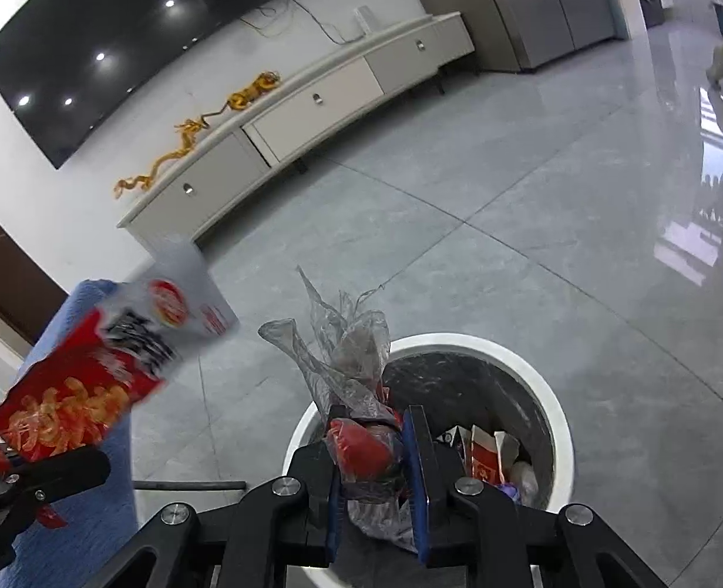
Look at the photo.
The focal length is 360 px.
Tell me how far into the scene the spot at pixel <417, 85> sits, measured from the camera.
1.69 metres

From this vantage point, how far off is the spot at pixel <204, 104>?
1.38 metres

Say how far the spot at pixel <409, 207> is from the spot at pixel <262, 223>.
0.69 metres

How far does the spot at pixel <383, 210> lie from the point of view of this shot?
1.04 metres

Where along the depth axis is the spot at pixel <474, 29>, counting from the camera?
1.36 metres

Please tell me the depth of the spot at pixel <527, 87> as seen from the camera.
1.24 metres

Would you say the spot at pixel <409, 207> lies more than 0.5 metres from where the camera is? True or false?
true

